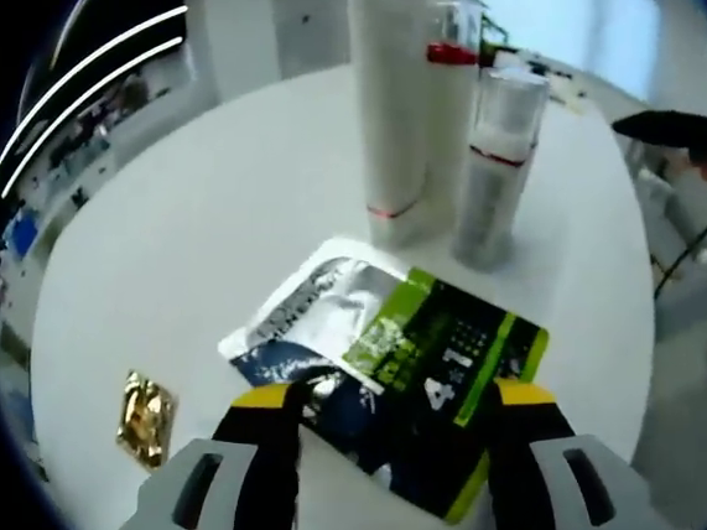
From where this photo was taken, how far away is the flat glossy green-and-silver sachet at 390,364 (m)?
That's 0.125 m.
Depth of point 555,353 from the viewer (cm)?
Estimated at 11.3 cm.
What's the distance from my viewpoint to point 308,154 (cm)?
29.8 cm or so.
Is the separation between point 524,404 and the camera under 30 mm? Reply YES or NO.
NO
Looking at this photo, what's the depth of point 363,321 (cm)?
14.4 cm or so.
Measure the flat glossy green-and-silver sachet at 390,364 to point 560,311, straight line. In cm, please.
roughly 11.7 cm
